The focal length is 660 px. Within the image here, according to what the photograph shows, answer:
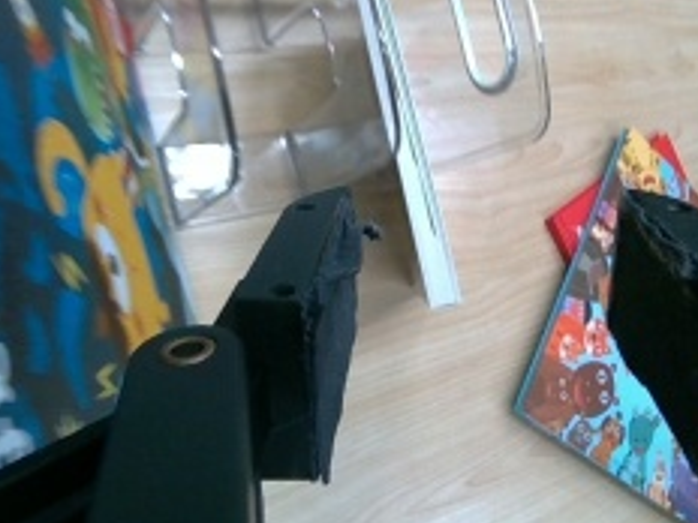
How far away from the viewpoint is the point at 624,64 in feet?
1.86

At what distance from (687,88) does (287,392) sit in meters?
0.66

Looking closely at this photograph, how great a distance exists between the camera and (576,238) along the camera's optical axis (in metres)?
0.50

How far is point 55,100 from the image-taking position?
0.24m

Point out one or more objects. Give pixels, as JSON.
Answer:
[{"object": "clear plastic book rack", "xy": [446, 37]}]

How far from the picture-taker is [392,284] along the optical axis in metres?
0.44

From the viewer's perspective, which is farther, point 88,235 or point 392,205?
point 392,205

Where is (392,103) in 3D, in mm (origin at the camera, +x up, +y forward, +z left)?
(74, 302, -21)

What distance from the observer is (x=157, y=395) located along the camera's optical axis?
0.07 meters

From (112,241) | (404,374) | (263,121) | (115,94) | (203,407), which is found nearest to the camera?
(203,407)

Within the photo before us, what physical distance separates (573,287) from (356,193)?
7.27 inches

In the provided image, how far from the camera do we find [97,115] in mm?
283

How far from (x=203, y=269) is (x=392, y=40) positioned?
0.17 metres

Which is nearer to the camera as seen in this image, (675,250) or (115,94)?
(675,250)

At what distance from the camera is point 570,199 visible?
0.52m

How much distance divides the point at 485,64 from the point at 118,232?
208 mm

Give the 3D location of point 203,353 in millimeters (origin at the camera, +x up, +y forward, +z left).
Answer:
(-10, 73, 15)

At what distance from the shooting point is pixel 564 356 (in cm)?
47.4
